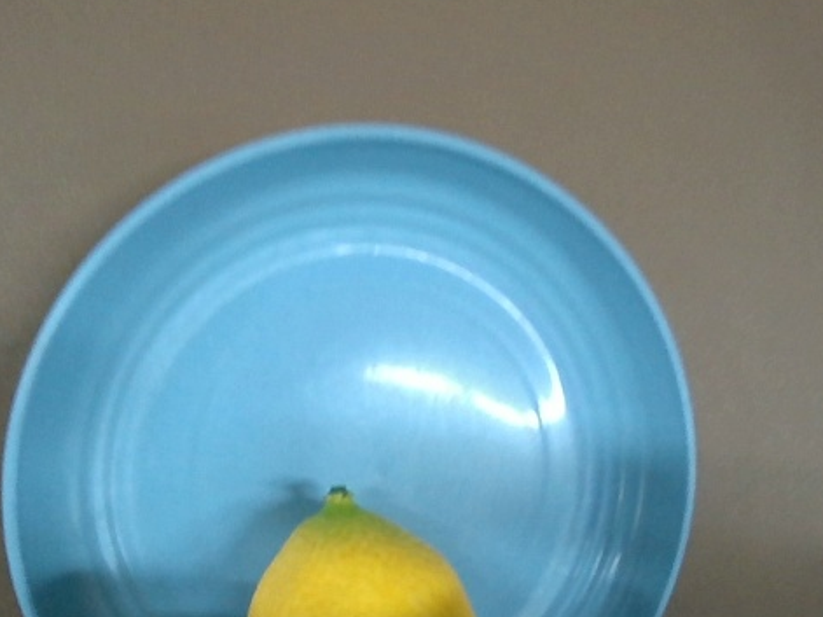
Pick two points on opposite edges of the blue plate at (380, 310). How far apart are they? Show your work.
True span ~ 19.4 cm
Edge pixels: (3, 494), (693, 437)
Span in pixels = sqrt((693 - 3)**2 + (494 - 437)**2) = 692 px
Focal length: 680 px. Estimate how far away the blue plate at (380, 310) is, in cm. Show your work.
Distance from the camera = focal length * true span / span in pixels = 680 * 19.4 / 692 = 19.1 cm
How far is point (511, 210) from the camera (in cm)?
20.1
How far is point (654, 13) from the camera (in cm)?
23.4
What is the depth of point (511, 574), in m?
0.22
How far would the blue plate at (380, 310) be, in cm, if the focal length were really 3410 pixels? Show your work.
Distance from the camera = focal length * true span / span in pixels = 3410 * 19.4 / 692 = 95.6 cm
